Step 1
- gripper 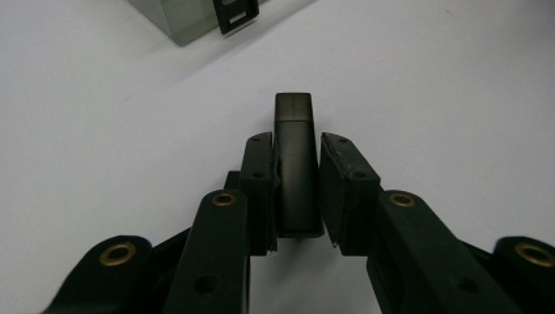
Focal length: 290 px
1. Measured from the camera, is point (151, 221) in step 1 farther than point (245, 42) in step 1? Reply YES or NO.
NO
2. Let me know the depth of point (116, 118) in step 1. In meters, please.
About 0.139 meters from the camera.
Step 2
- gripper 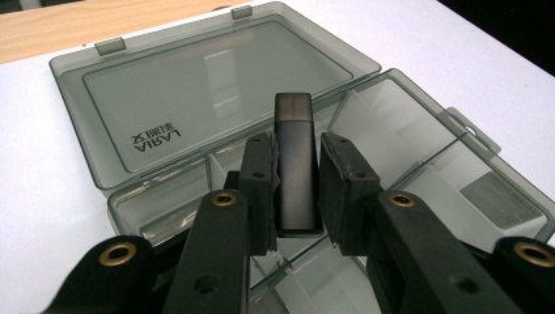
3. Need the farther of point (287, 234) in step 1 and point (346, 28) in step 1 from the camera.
Point (346, 28) in step 1 is deeper.
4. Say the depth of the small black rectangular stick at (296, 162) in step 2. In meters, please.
About 0.096 meters.
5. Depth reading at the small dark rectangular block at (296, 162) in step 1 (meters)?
Somewhere near 0.096 meters.
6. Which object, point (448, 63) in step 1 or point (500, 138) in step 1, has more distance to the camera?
Point (448, 63) in step 1 is further.
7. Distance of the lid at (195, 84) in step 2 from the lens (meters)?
Depth: 0.212 meters.
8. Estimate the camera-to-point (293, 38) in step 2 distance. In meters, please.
The camera is 0.257 meters from point (293, 38) in step 2.
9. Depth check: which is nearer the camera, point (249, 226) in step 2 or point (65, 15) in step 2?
Should be point (249, 226) in step 2.
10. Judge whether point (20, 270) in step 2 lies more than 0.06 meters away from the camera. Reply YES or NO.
YES
